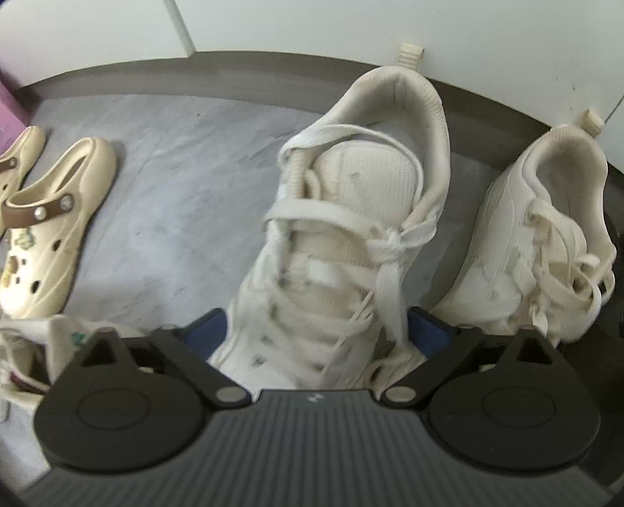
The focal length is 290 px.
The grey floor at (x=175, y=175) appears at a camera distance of 28.1 cm.
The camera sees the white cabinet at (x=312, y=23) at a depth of 16.1 cm.
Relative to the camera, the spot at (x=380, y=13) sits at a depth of 13.7 cm.
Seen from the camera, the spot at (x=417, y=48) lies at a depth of 15.1 cm.
